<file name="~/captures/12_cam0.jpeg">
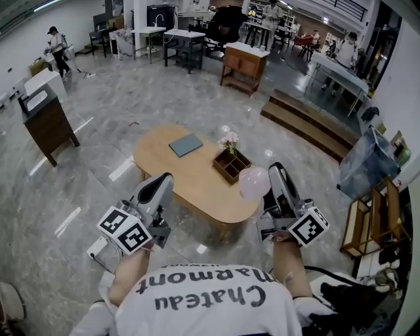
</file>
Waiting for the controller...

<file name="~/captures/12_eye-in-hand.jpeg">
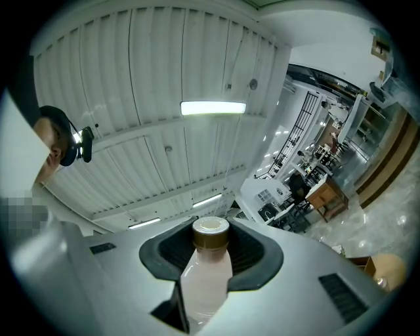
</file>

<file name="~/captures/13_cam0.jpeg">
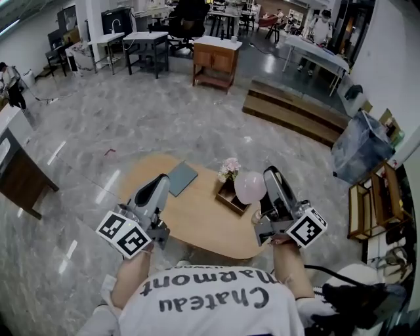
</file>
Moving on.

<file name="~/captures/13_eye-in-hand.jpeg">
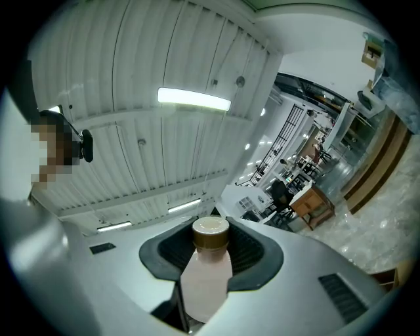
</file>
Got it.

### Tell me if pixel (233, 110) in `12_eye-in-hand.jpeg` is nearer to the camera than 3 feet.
no

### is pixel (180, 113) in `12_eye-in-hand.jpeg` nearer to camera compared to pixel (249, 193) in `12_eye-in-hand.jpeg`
yes

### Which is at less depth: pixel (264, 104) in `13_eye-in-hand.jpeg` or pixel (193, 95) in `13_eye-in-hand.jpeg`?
pixel (193, 95) in `13_eye-in-hand.jpeg`

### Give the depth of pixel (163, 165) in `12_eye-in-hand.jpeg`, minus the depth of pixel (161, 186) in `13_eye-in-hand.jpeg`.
-1.4 feet

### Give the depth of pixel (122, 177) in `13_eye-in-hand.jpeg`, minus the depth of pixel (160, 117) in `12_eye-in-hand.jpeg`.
0.9 feet

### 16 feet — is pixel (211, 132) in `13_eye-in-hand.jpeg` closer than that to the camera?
yes

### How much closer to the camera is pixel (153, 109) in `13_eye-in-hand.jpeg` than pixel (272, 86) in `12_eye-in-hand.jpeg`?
1.8 feet

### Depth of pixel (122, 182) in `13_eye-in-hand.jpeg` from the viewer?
roughly 5.6 feet

